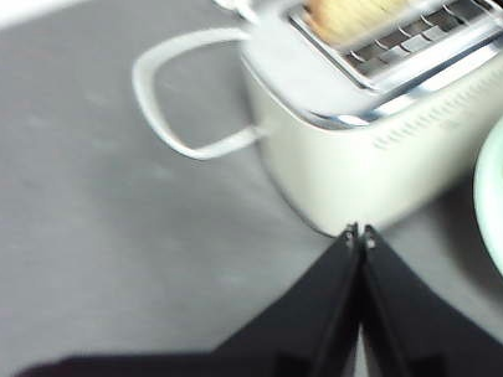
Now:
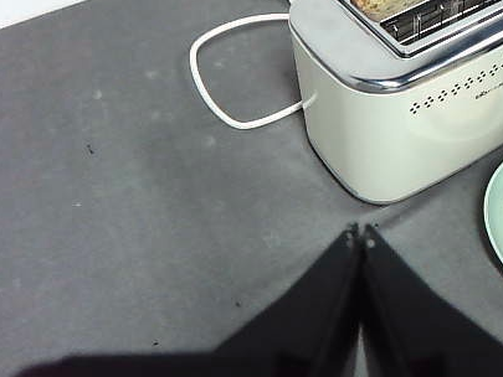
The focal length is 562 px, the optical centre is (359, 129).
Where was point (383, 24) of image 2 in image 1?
[343, 53]
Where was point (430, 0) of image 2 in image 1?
[391, 23]
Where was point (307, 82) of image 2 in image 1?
[262, 111]
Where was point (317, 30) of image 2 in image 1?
[273, 60]
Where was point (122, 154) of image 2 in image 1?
[64, 188]
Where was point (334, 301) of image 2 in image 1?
on the gripper
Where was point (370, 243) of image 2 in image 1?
on the gripper
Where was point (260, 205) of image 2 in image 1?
[216, 241]
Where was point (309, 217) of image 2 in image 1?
[270, 252]
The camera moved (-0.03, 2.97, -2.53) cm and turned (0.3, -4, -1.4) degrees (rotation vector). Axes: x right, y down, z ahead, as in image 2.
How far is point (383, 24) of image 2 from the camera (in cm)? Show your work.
Same point in image 1: (343, 53)
Lens distortion: small
Corrected for the turn = (343, 53) rotated by (-0.3, 4, 1.4) degrees = (384, 56)
Shift in y = 56 - 24 = 32 px
Pixels from centre = 56 - 129 = -73 px
Depth = (focal length * move down - pixels from centre * move ahead) / shift = (562 * 2.97 - (-73) * (-2.53)) / 32 = (1669.14 - 184.69) / 32 = 1484.45 / 32 = 46.4 cm
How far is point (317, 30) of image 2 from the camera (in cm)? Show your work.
Same point in image 1: (273, 60)
Lens distortion: small
Corrected for the turn = (273, 60) rotated by (-0.3, 4, 1.4) degrees = (314, 62)
Shift in y = 62 - 30 = 32 px
Pixels from centre = 62 - 129 = -67 px
Depth = (focal length * move down - pixels from centre * move ahead) / shift = (562 * 2.97 - (-67) * (-2.53)) / 32 = (1669.14 - 169.51) / 32 = 1499.63 / 32 = 46.9 cm
